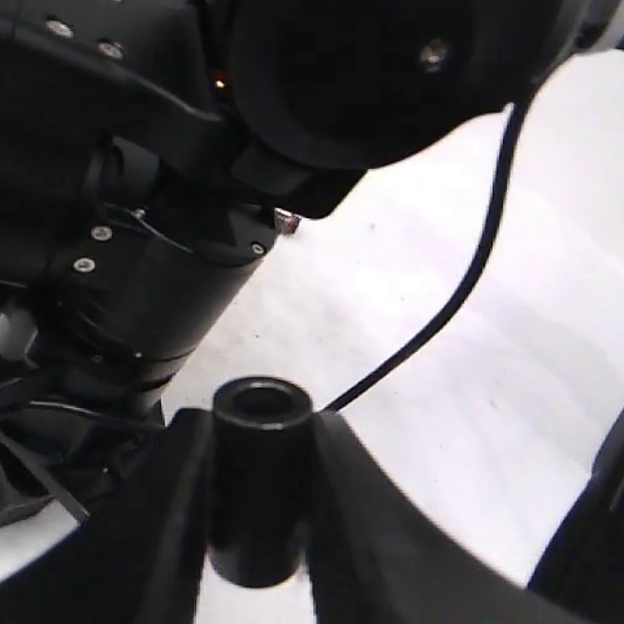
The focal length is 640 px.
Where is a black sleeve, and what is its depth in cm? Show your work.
Position in the image: (261, 499)
Edge pixels: (260, 588), (264, 376)
Apparent size = sqrt((264 - 260)^2 + (588 - 376)^2) = 212 px
Actual size ≈ 3.7 cm
Distance from the camera = focal length * actual size / apparent size = 640 * 3.7 / 212 = 11.2 cm
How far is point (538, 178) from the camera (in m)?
0.74
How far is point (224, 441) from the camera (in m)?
0.10
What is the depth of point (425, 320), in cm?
50.1
